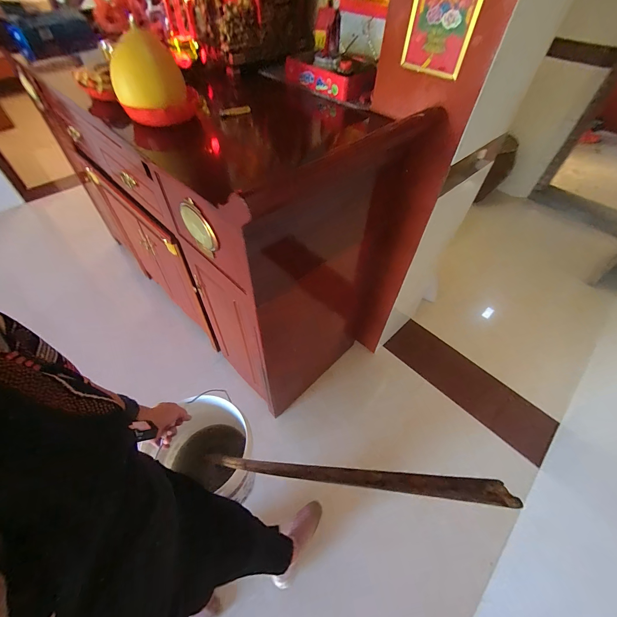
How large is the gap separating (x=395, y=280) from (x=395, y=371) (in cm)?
54.5

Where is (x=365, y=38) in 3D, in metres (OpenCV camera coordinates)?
(0.199, -0.945, 1.052)

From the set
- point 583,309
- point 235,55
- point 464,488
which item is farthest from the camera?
point 583,309

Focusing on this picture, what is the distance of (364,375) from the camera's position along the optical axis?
5.035 ft

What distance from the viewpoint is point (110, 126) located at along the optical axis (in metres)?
0.849

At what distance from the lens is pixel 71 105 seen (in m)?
0.999

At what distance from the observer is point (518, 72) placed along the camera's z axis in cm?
79.5

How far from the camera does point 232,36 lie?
36.66 inches

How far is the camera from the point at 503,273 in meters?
2.431

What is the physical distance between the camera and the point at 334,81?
2.940ft

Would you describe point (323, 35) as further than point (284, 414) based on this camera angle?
No

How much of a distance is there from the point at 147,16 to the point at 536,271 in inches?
110.93

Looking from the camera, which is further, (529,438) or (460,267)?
(460,267)

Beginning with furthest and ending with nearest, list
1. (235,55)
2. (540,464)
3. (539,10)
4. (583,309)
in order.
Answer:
(583,309), (540,464), (235,55), (539,10)

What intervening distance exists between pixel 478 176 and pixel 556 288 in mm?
1574

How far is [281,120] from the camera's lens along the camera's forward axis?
121.4 centimetres

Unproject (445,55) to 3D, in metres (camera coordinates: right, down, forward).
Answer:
(0.315, -0.580, 0.689)

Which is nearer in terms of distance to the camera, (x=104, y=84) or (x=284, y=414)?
(x=104, y=84)

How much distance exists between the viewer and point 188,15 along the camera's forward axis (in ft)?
3.362

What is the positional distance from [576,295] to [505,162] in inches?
43.33

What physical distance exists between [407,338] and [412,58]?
4.193 feet

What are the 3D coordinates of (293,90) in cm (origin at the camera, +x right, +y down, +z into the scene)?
(-5.2, -74.8, 102.9)

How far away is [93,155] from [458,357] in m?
1.923
